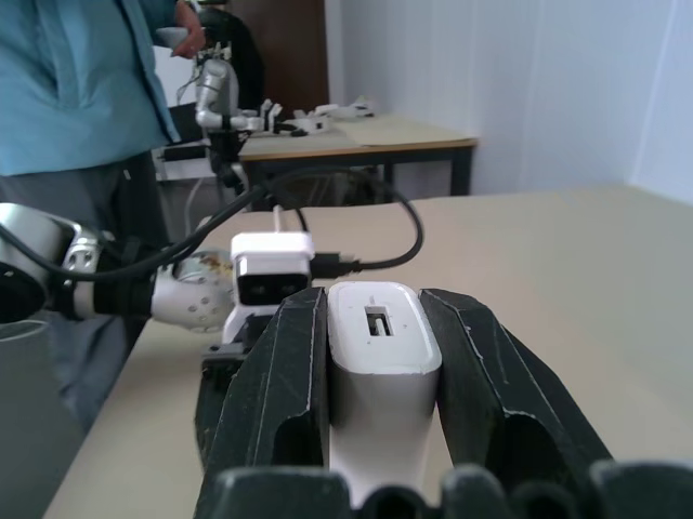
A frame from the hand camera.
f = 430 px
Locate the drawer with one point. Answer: not in frame
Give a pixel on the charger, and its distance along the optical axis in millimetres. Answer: 382,337, 84 millimetres
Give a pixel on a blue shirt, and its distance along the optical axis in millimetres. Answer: 77,97, 784 millimetres
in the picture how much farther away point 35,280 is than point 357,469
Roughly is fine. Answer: 199 millimetres
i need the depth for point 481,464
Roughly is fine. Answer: 64 millimetres
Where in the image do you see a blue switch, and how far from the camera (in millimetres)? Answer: no blue switch in view
